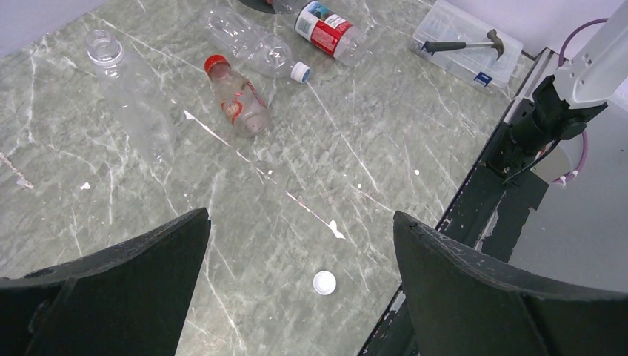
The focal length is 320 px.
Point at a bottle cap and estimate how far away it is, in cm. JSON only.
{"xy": [323, 278], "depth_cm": 43.0}
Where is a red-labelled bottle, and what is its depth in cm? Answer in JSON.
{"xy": [243, 105], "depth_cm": 47.8}
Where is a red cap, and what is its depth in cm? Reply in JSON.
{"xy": [216, 58], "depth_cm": 52.2}
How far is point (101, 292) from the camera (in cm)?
7.4
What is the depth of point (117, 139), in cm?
48.0
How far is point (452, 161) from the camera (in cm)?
55.8
